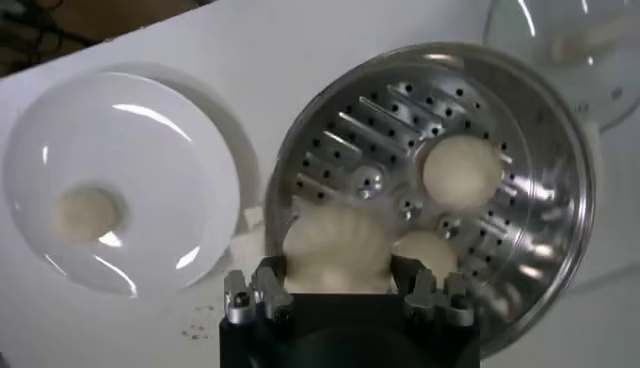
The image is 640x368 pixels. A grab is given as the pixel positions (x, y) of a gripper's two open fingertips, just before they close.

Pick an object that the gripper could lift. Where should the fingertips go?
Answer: [[67, 185], [103, 240]]

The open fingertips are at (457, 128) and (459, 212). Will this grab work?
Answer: Yes

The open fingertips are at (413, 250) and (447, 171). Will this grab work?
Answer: No

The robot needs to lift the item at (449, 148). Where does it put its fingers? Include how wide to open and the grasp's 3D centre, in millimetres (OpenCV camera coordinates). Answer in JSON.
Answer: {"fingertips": [[441, 211], [477, 129]], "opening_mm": 90, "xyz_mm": [138, -14, 333]}

